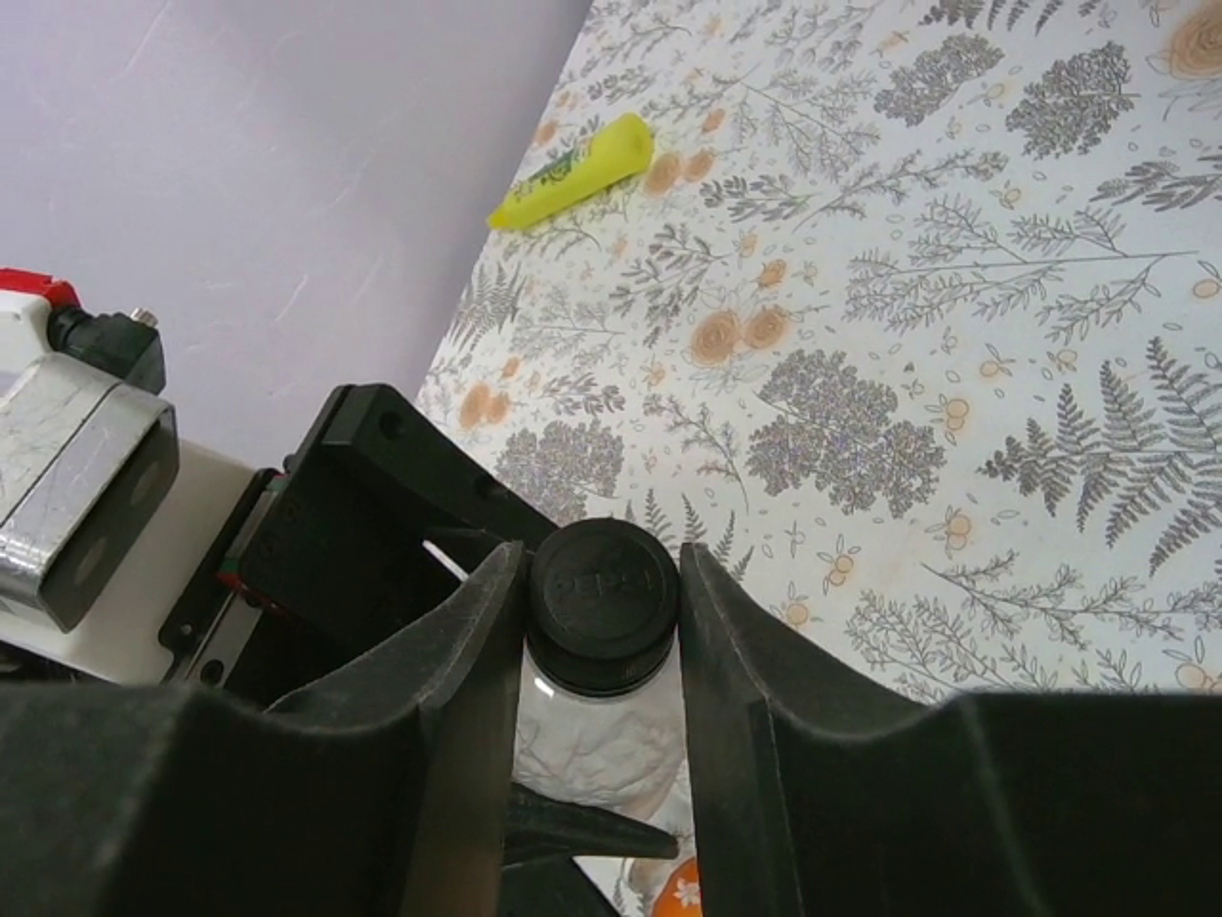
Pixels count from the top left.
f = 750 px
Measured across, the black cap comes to 2.6 centimeters.
